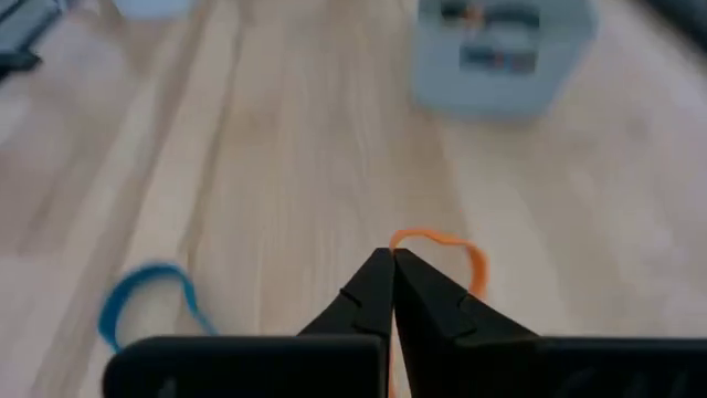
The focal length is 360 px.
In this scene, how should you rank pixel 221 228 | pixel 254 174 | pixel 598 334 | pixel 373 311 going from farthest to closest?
pixel 254 174 > pixel 221 228 > pixel 598 334 > pixel 373 311

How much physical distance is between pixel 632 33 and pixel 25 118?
63.0 cm

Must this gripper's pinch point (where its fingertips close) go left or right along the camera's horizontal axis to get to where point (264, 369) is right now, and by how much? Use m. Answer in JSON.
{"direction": "left", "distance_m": 0.020}

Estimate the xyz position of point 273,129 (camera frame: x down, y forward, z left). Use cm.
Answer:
(-6.2, 31.0, 7.1)

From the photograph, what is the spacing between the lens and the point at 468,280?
225 mm

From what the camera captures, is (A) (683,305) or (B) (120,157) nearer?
(A) (683,305)

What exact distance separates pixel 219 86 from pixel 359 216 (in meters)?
0.204

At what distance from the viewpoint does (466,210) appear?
0.844 ft

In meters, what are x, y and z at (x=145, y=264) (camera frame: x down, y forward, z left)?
(0.042, 0.233, 0.138)

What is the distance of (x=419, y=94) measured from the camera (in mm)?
316

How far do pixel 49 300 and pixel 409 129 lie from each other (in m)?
0.281

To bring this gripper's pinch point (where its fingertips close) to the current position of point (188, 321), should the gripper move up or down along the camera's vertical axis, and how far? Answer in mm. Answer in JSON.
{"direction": "down", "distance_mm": 53}

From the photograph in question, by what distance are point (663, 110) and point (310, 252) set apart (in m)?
0.342

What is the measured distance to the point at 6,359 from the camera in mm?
199

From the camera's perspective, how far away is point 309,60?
37.2 cm

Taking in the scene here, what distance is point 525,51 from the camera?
0.856ft

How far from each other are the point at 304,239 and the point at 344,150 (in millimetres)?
87

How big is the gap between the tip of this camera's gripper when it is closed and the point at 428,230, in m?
0.144

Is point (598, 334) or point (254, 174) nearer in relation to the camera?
point (598, 334)

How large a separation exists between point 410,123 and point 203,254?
0.197m

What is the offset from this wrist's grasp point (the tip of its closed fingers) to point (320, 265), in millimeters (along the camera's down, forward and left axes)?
(23, 123, 33)

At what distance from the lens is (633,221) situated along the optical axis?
250 mm

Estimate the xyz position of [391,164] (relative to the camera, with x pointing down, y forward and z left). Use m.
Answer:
(-0.030, 0.285, -0.029)

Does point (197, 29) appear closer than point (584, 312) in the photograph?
No

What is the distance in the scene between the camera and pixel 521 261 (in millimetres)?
233

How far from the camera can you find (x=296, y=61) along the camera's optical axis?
0.371 m

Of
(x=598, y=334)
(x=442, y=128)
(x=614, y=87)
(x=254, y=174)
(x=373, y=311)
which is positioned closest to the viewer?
(x=373, y=311)
